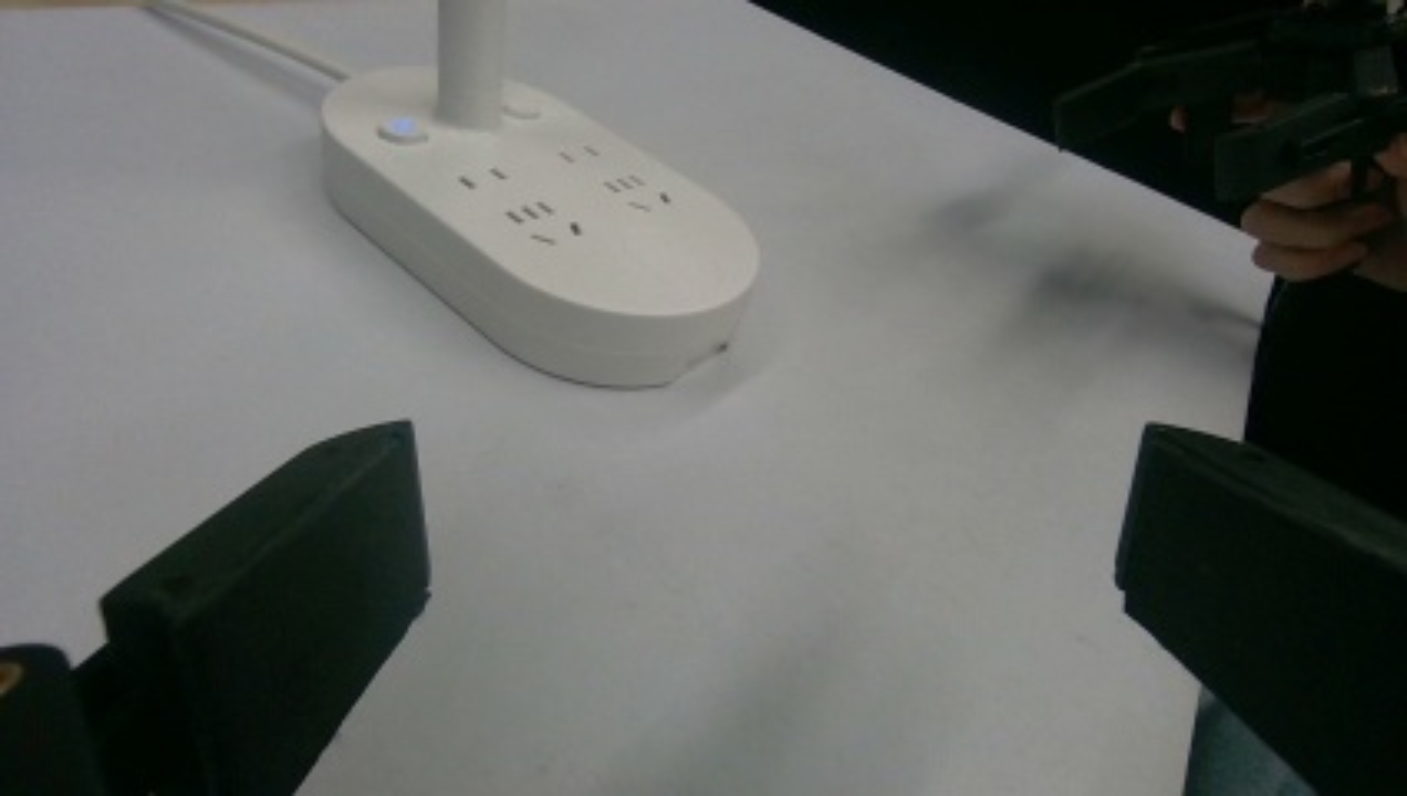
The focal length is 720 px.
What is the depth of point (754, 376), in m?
0.250
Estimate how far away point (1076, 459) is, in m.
0.261
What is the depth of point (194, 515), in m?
0.162
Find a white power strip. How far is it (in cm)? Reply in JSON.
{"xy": [579, 250], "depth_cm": 22.3}
